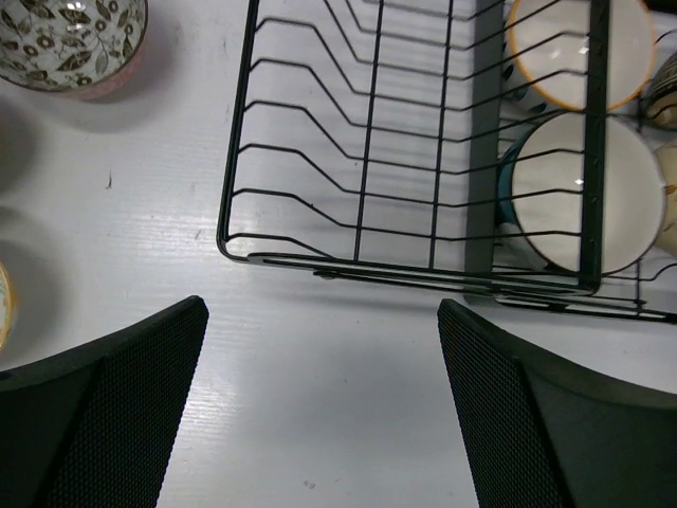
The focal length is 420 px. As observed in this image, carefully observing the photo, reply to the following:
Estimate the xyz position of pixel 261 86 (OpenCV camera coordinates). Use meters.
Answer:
(-0.063, -0.142, 0.343)

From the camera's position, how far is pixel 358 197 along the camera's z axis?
344mm

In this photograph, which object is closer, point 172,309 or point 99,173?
point 172,309

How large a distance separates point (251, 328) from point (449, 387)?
6.60 inches

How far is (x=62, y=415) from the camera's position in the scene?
0.073 metres

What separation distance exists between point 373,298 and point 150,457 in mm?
245

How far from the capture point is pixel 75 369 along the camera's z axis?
0.081 m

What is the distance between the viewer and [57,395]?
0.072 m

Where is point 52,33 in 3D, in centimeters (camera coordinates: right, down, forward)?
(-21.8, -17.1, 31.4)

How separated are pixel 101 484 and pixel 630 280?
16.43 inches

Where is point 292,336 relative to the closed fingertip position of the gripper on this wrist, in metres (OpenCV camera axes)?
(-0.029, 0.045, 0.179)

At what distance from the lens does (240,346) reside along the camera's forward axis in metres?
0.323

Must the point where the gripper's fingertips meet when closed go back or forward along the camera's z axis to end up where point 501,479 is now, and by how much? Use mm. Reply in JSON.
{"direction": "back", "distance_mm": 57}

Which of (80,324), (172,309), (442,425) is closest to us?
(172,309)

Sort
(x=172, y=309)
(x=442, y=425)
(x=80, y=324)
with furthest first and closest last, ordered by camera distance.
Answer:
(x=442, y=425) > (x=80, y=324) > (x=172, y=309)

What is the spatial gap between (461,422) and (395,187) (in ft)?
0.821

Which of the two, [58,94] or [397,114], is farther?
[397,114]

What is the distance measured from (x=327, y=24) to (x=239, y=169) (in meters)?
0.148

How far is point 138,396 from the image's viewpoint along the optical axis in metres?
0.100

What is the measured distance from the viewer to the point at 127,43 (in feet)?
1.044

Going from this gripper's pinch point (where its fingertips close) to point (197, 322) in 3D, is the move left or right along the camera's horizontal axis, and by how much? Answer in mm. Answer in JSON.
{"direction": "left", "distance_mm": 41}

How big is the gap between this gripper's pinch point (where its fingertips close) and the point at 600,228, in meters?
0.175

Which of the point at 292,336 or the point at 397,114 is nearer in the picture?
the point at 292,336

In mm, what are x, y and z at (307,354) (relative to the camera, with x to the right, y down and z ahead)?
(-24, 77, 328)

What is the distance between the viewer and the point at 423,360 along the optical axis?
33.8 cm

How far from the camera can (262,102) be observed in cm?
34.0

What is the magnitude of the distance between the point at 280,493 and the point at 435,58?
1.255ft
